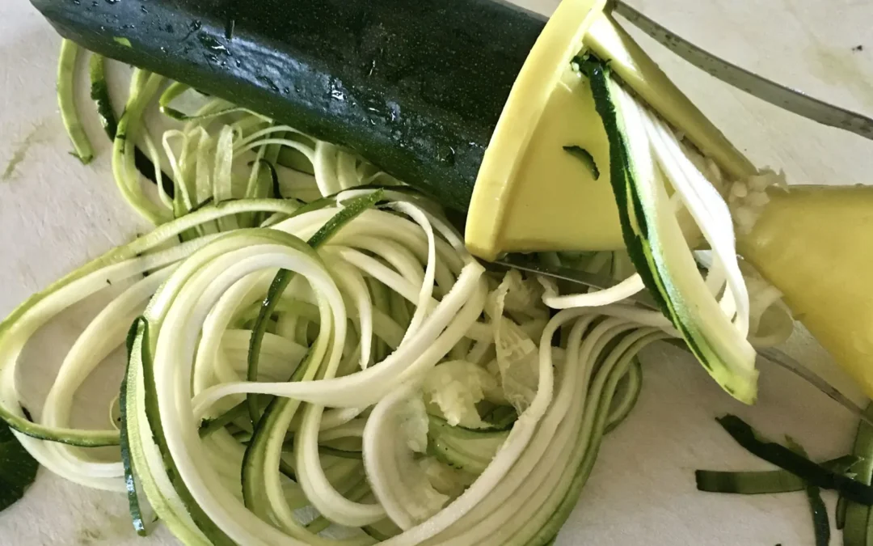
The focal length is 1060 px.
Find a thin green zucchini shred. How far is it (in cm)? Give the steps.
Pixel: (645, 231)
Endpoints: (575, 58), (744, 402)
Size in pixels = √((744 - 575)² + (402 - 58)²) = 383 px
Physical size ≈ 7.9 cm
Depth = focal length × physical size / size in pixels = 1060 × 7.9 / 383 = 21.9 cm
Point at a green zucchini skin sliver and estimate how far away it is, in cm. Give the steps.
Pixel: (762, 480)
Endpoints: (697, 487), (858, 460)
Size in pixels = √((858 - 697)² + (487 - 460)²) = 163 px
Physical size ≈ 4.2 cm
Depth = focal length × physical size / size in pixels = 1060 × 4.2 / 163 = 27.3 cm
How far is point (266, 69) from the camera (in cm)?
27.9
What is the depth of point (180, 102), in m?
0.328
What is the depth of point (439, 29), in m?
0.268
